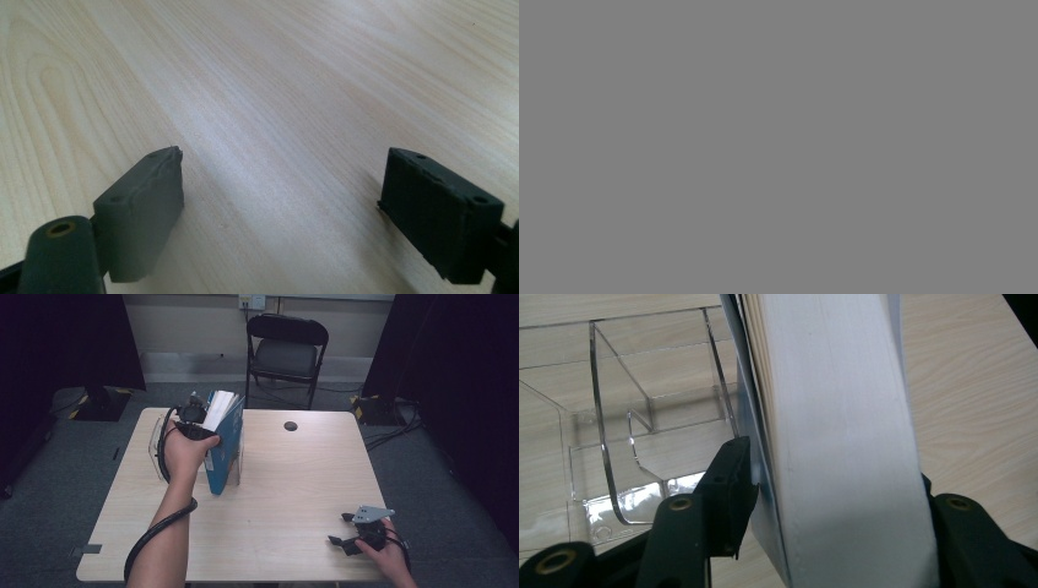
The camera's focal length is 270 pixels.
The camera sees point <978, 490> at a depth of thirty-four centimetres.
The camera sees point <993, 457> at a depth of thirty-five centimetres.
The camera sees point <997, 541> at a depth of six centimetres.
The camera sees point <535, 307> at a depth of thirty-two centimetres.
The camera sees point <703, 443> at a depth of thirty centimetres.
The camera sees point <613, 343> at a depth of twenty centimetres.
